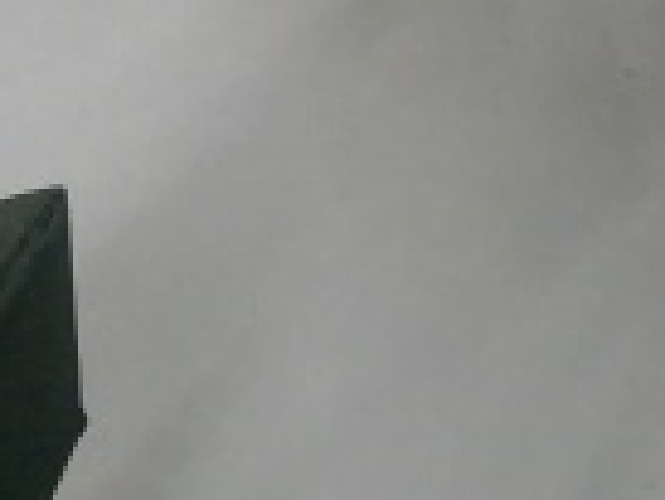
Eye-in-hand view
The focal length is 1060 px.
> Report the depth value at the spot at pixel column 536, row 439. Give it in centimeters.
~18.8 cm
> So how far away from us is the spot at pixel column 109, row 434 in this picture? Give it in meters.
~0.160 m
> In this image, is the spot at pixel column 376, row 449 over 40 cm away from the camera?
nope
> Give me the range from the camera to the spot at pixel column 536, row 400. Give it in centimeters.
~19.3 cm
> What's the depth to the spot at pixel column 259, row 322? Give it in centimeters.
~17.9 cm
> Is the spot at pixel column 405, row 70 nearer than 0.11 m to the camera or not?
nope
